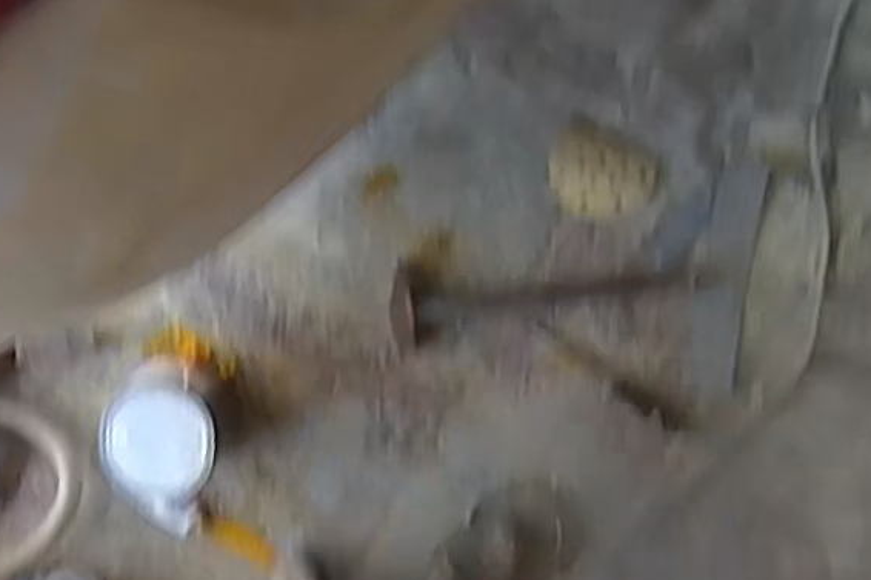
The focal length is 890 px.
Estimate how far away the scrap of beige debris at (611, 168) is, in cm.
118.7
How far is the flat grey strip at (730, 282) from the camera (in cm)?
118.0
